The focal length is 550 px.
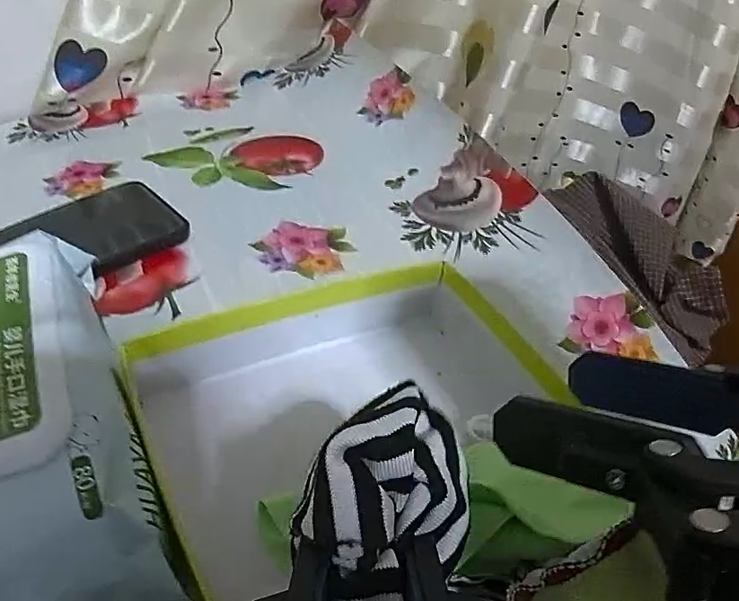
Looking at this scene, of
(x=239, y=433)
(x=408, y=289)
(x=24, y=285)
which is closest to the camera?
(x=24, y=285)

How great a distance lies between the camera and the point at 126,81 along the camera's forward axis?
1.401 feet

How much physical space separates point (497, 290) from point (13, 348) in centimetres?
24.3

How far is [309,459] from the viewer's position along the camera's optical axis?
0.204m

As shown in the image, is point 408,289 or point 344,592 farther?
point 408,289

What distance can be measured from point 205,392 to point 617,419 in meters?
0.162

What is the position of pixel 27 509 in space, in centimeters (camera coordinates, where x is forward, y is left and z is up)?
(11.2, 8.7, -4.9)

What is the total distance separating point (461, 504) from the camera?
0.398 ft

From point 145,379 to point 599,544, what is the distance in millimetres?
172

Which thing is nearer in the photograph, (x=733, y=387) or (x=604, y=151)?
(x=733, y=387)

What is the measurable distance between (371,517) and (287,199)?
0.276 metres

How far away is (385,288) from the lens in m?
0.251

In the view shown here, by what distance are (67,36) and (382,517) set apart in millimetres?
458

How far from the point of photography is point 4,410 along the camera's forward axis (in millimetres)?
126

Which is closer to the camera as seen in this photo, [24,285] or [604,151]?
[24,285]

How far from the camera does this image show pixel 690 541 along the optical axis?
7.4cm

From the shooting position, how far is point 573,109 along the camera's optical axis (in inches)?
25.99

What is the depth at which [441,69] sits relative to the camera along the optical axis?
55.4 centimetres

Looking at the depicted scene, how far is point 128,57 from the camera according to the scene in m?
0.407

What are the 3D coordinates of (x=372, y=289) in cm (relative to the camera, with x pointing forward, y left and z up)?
(24.7, -0.1, 0.5)

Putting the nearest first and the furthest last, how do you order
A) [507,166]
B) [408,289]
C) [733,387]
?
[733,387] → [408,289] → [507,166]

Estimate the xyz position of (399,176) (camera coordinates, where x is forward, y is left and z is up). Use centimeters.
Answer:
(37.9, -2.0, 8.7)
